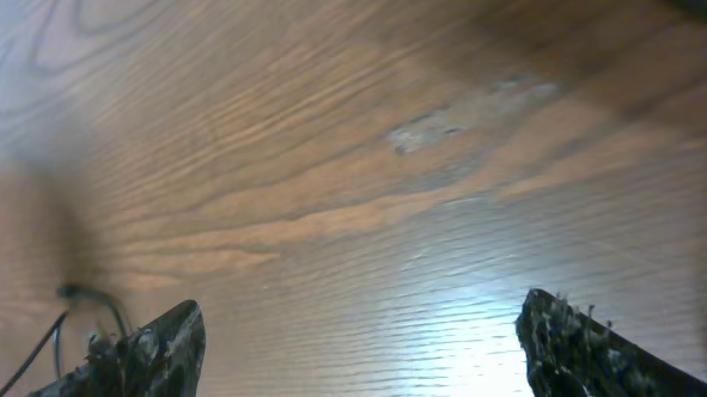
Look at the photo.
Input: Camera distance of the spot at pixel 151,230? (in inches) No need to be exact.
Output: 13 inches
Input: Say the depth of the spot at pixel 377,139. (in inches) No need to be exact.
Output: 9 inches
Input: Say the depth of the spot at pixel 266,327. (in inches) No need to be exact.
Output: 11 inches
Input: How far from the camera would you say the spot at pixel 268,7 is? (in inches) No need to be exact.
Output: 10 inches
